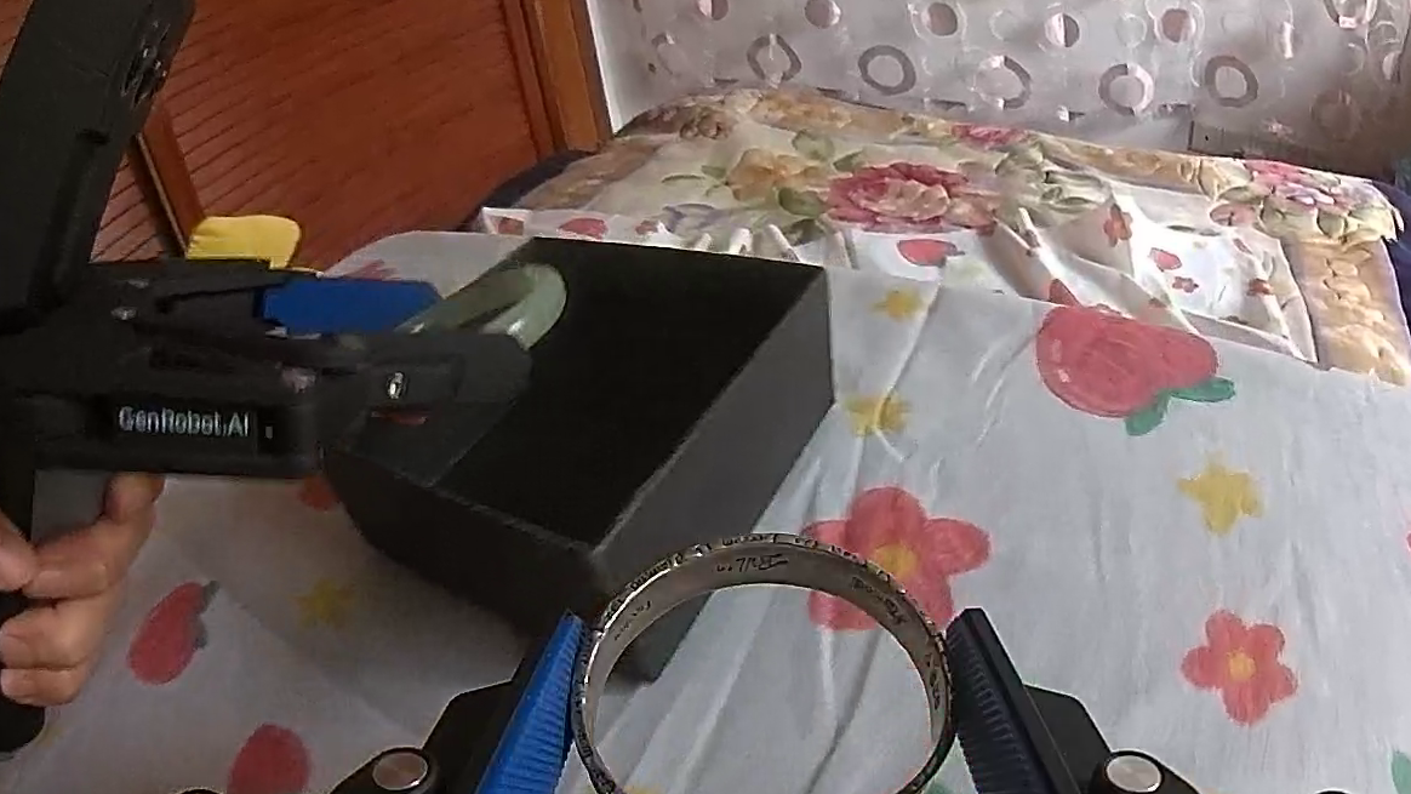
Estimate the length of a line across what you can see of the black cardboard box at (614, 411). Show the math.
Physical size: about 14.2 cm
Opposite edges: (448, 589), (758, 259)
Apparent size = sqrt((758 - 448)^2 + (589 - 259)^2) = 453 px
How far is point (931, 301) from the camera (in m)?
0.314
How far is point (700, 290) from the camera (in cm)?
25.2
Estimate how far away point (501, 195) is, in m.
1.153
